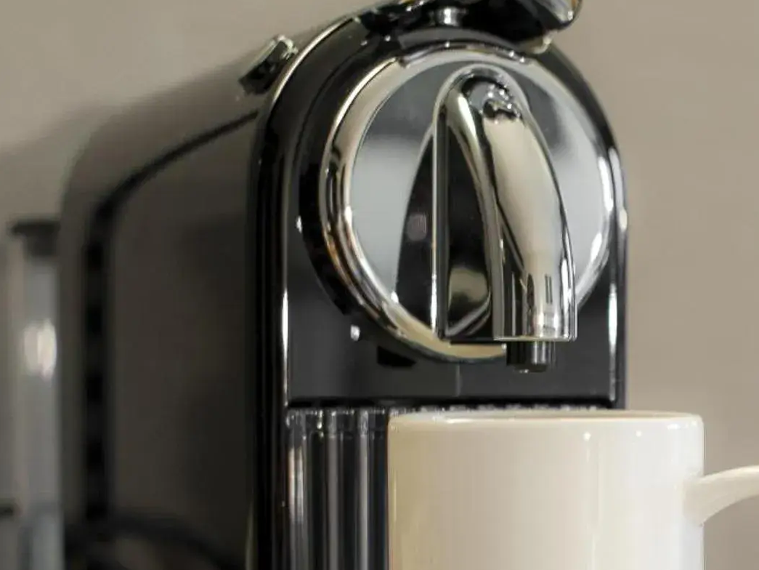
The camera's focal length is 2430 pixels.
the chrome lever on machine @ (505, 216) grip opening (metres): 0.03
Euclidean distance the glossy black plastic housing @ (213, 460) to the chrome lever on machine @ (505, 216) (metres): 0.13
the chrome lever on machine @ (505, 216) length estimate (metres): 0.08
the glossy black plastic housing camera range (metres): 0.70
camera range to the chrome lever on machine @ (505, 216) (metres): 0.63
